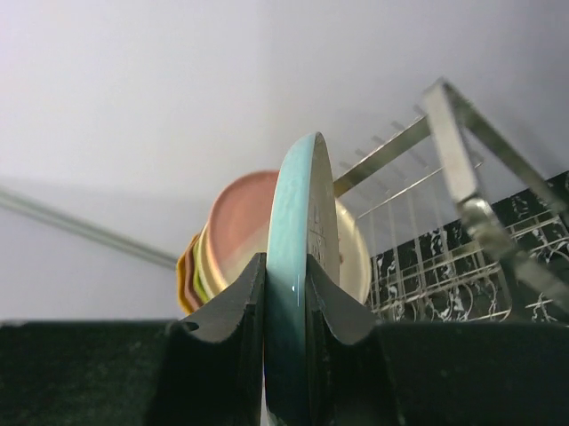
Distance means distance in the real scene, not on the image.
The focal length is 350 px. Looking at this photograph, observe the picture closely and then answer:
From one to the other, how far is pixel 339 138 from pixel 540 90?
28.8 cm

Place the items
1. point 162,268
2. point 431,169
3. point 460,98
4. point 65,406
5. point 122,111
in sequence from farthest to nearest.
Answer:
point 162,268 > point 431,169 > point 122,111 > point 460,98 > point 65,406

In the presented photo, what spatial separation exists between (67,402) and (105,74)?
23.46 inches

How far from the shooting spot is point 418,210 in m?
0.73

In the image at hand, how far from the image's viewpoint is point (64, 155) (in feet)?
2.19

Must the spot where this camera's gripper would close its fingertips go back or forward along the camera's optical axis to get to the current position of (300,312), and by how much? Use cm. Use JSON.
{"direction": "back", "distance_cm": 3.8}

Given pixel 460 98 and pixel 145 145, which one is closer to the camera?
pixel 460 98

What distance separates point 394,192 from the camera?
68.6cm

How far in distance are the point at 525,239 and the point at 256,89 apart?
20.64 inches

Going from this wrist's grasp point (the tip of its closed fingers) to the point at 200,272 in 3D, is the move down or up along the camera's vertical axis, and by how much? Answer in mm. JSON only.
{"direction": "down", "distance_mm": 44}

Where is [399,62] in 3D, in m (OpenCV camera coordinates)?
(0.150, -0.207, 0.464)

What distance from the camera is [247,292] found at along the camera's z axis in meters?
0.10

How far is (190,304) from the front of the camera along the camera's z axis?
1.421ft

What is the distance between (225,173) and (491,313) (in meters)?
0.54

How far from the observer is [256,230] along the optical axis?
39.3cm

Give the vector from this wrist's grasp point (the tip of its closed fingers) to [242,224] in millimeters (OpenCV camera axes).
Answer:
(-49, -11, 239)

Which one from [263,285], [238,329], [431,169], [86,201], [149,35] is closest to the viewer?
[238,329]

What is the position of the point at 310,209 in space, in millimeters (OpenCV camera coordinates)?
(9, -3, 136)

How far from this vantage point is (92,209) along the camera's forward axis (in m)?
0.81

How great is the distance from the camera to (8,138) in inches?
25.21

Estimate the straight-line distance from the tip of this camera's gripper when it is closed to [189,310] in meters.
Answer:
0.32

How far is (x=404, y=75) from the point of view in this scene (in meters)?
0.48

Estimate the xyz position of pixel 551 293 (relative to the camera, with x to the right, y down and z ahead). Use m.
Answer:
(0.204, 0.059, 0.266)

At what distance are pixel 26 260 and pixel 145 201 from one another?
30.5 cm

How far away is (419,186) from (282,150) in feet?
0.90

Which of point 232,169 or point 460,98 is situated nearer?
point 460,98

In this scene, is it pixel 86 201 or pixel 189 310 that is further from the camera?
pixel 86 201
